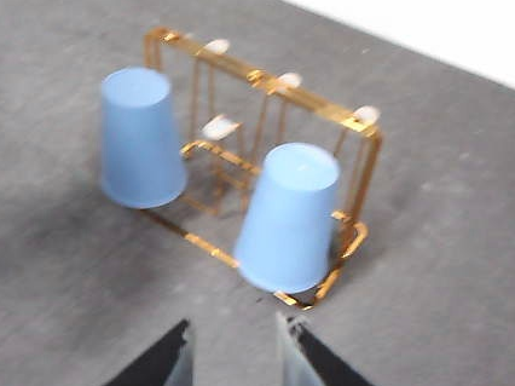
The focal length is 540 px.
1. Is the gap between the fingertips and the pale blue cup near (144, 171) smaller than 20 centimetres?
no
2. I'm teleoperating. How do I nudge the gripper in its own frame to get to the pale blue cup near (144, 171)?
8.8 centimetres left, then 5.4 centimetres down, then 34.4 centimetres forward
